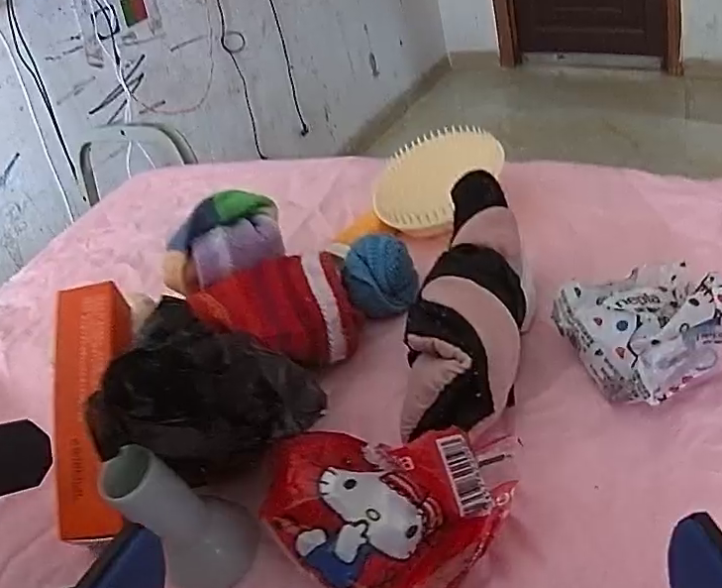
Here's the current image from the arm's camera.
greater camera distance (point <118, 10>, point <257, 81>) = point <257, 81>
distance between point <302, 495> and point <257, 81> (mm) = 1730
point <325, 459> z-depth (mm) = 162
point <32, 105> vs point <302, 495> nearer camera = point <302, 495>
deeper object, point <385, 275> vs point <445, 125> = point <445, 125>
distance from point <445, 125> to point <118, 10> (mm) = 1461
